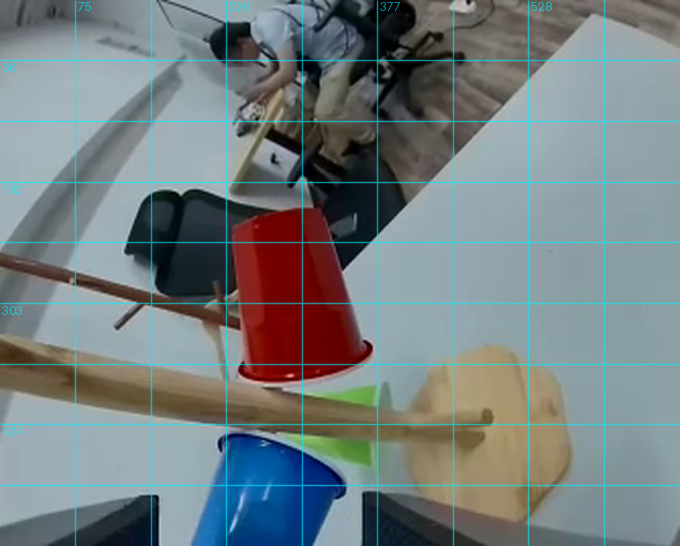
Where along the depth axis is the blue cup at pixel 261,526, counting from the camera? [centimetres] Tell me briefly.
8.7 centimetres, roughly.
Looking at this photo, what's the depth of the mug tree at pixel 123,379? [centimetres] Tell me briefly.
The camera is 8.7 centimetres from the mug tree at pixel 123,379.
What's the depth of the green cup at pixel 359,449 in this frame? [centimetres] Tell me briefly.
Its depth is about 19.0 centimetres.
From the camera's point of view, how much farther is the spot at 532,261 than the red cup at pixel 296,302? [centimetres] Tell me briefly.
14.4 centimetres farther.
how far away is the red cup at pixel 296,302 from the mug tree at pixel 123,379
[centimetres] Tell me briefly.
It comes to 7.6 centimetres.
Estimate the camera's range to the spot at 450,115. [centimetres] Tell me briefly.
Depth: 165.4 centimetres.
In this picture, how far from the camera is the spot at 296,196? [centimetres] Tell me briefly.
Maybe 217.3 centimetres.
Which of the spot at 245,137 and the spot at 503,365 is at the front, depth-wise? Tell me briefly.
The spot at 503,365.
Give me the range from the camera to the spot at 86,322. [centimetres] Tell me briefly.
It's about 72.4 centimetres away.
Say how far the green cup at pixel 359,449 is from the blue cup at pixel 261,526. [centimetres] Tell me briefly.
Around 11.5 centimetres, point to point.
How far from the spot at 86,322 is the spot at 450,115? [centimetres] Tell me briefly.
Looks like 191.7 centimetres.
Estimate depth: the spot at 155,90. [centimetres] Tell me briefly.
It's roughly 202.9 centimetres from the lens.
